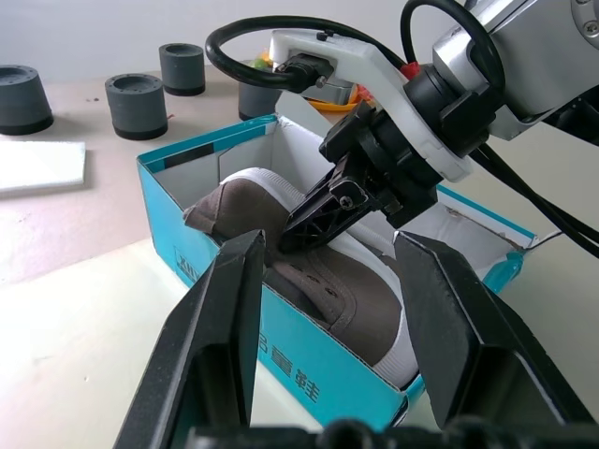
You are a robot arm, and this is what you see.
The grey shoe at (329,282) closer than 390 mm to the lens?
Yes.
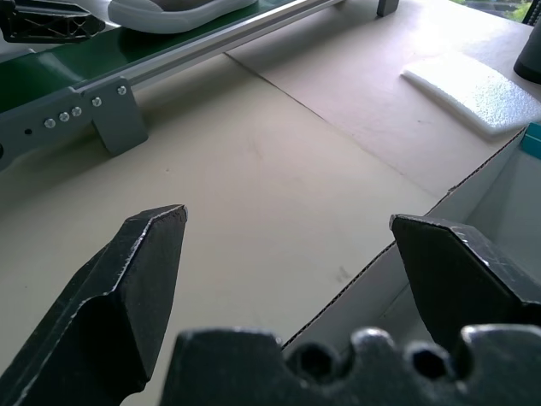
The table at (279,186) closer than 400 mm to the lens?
Yes.
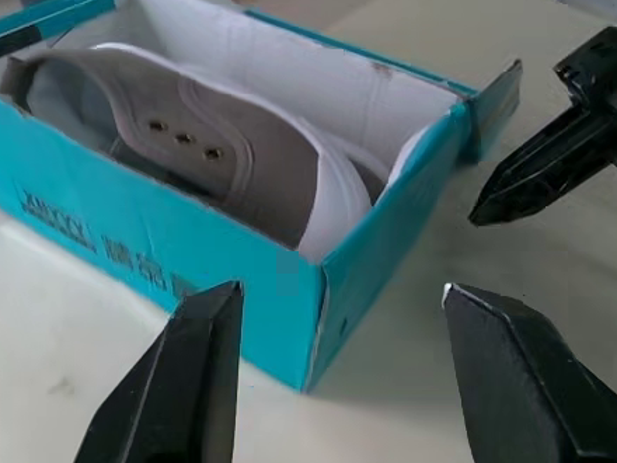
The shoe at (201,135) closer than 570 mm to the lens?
Yes.
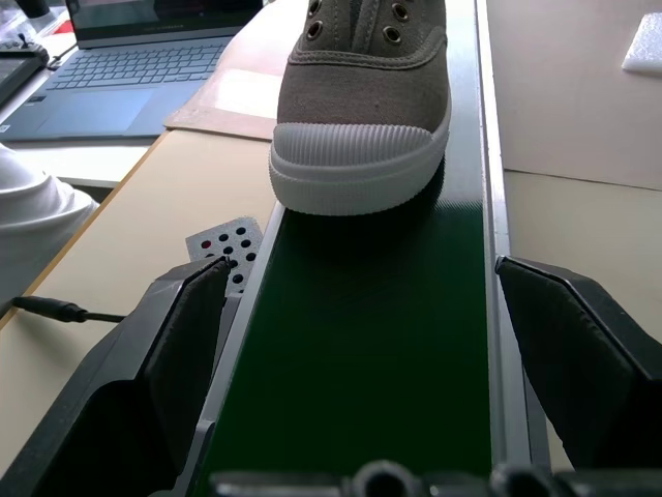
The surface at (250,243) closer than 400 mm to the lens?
Yes.
